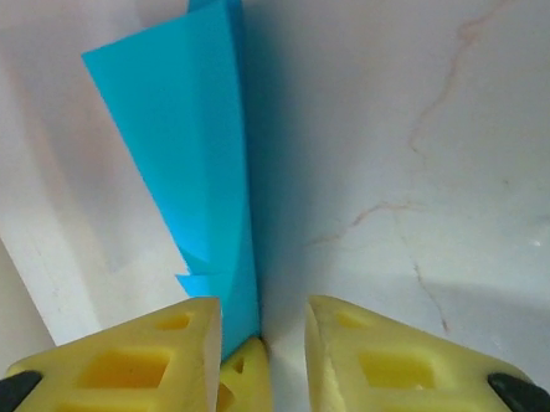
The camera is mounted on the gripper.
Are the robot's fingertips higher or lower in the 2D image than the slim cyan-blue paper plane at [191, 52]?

Lower.

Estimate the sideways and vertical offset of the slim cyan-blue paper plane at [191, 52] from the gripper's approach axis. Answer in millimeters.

21 mm left and 33 mm up.

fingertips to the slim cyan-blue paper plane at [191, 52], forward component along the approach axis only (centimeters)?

Approximately 7.1 cm.

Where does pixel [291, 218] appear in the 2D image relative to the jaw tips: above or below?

Above.

